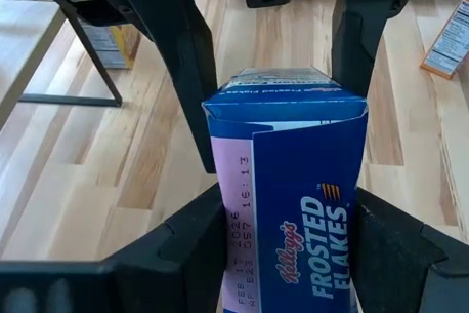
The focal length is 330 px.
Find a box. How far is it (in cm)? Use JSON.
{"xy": [288, 120], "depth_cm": 7.9}
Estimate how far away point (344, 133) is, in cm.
8.0
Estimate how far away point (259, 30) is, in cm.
48.4
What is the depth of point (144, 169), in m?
0.367
